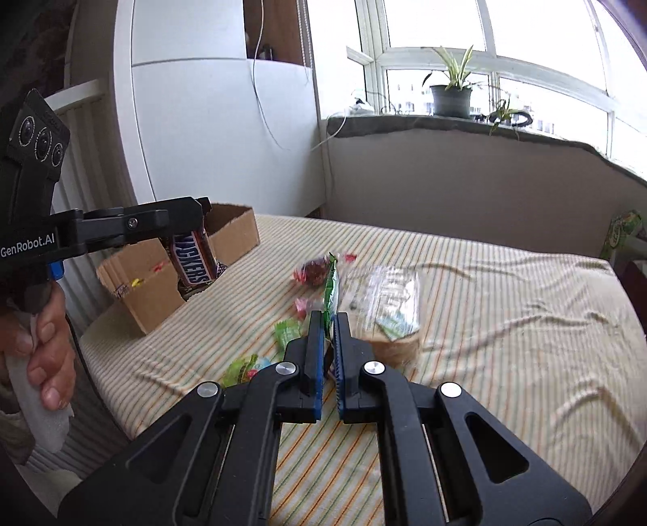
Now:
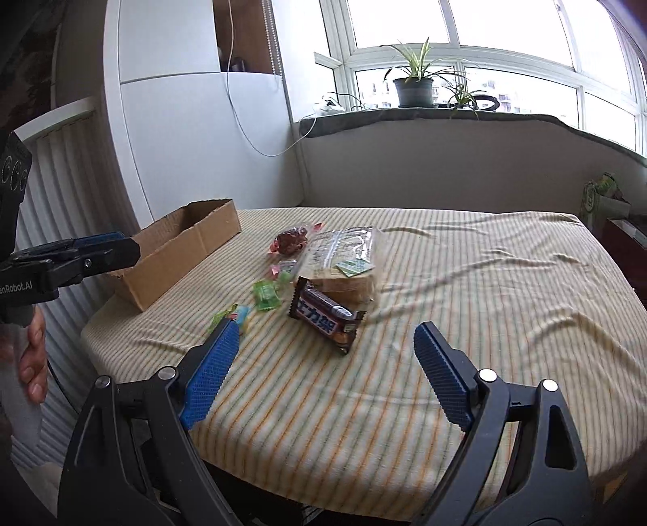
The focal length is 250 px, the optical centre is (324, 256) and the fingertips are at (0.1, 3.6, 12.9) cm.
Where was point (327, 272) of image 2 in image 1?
[368, 334]
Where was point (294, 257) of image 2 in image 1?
[323, 294]
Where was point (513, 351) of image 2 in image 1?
[543, 429]
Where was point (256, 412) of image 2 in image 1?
[281, 486]
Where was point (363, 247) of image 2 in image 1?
[408, 303]
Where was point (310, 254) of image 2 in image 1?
[346, 302]
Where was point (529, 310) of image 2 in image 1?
[562, 381]
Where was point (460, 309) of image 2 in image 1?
[500, 379]
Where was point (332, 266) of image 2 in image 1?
[374, 324]
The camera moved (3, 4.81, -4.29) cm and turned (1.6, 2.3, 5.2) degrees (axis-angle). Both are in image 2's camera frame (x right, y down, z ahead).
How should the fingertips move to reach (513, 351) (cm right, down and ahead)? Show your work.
Same point in image 1: (543, 429)
Lens distortion: too large to triangulate
Depth by eye ≈ 14.7 cm
Right of the camera ≈ 15.2 cm
Down from the camera ≈ 7.6 cm
Offset = (right, down, depth) − fingertips = (15.2, 7.6, 14.7) − (0.1, 3.6, 12.9) = (15.1, 4.0, 1.8) cm
Is that point where the fingertips would close? no
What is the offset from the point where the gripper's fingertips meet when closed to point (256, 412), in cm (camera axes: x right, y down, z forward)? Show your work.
Same point in image 1: (281, 486)
Lens distortion: too large to triangulate
Depth by eye ≈ 14.9 cm
Right of the camera ≈ -4.9 cm
Down from the camera ≈ 11.2 cm
Offset = (right, down, depth) − fingertips = (-4.9, 11.2, 14.9) − (0.1, 3.6, 12.9) = (-5.0, 7.6, 2.0) cm
Is that point where the fingertips would close? no
